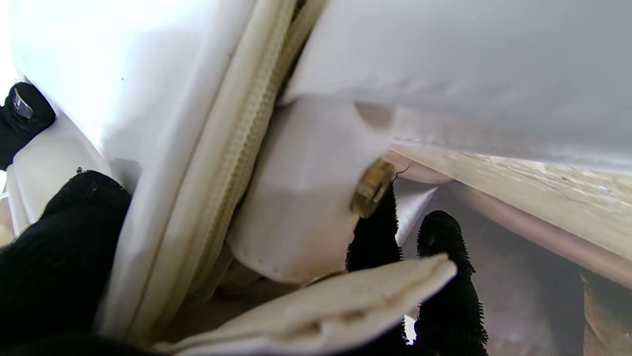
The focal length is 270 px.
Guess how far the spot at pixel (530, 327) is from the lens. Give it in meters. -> 0.356 meters.
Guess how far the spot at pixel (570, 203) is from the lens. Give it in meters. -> 0.225 meters.
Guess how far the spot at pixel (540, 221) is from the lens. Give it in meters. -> 0.376 meters.
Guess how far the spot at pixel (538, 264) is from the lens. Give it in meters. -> 0.369 meters.
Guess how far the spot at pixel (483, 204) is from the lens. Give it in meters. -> 0.408 meters.
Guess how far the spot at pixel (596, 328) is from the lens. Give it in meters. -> 0.332 meters.
